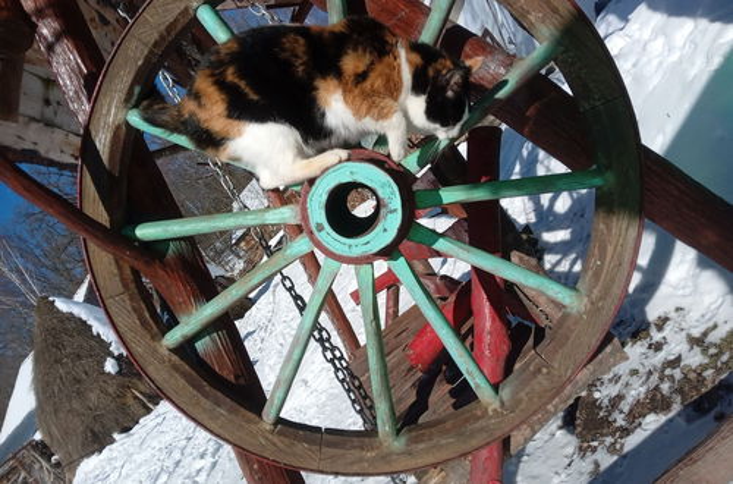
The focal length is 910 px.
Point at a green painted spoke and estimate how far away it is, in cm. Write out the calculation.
Pixel: (509, 188)
Opposite edges: (415, 200), (604, 176)
Size in pixels = √((604 − 415)² + (200 − 176)²) = 191 px
Actual size ≈ 25.8 cm
Distance from the camera = focal length × actual size ÷ size in pixels = 910 × 25.8 ÷ 191 = 122.9 cm
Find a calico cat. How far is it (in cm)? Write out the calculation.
Pixel: (314, 97)
Opposite edges: (144, 118), (475, 68)
Size in pixels = √((475 − 144)² + (118 − 68)²) = 335 px
Actual size ≈ 44.8 cm
Distance from the camera = focal length × actual size ÷ size in pixels = 910 × 44.8 ÷ 335 = 121.7 cm
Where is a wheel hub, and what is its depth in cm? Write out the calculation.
Pixel: (355, 219)
Opposite edges: (304, 225), (412, 197)
Size in pixels = √((412 − 304)² + (225 − 197)²) = 112 px
Actual size ≈ 14.9 cm
Distance from the camera = focal length × actual size ÷ size in pixels = 910 × 14.9 ÷ 112 = 121.1 cm
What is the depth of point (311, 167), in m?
1.188
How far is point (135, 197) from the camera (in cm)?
135.9
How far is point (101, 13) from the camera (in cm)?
188.4
